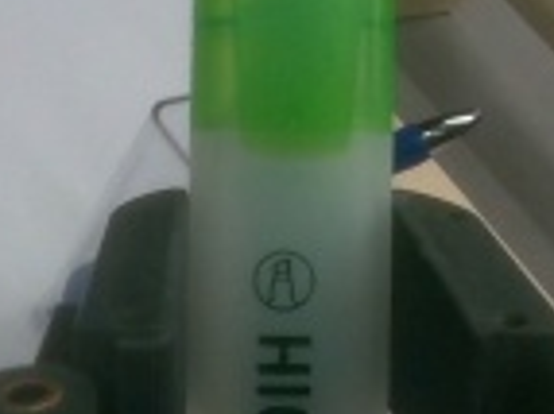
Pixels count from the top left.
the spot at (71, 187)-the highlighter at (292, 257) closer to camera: highlighter at (292, 257)
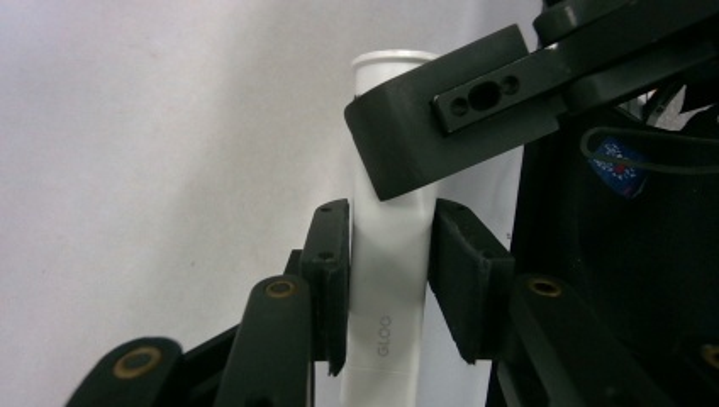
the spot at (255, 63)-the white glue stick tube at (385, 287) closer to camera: white glue stick tube at (385, 287)
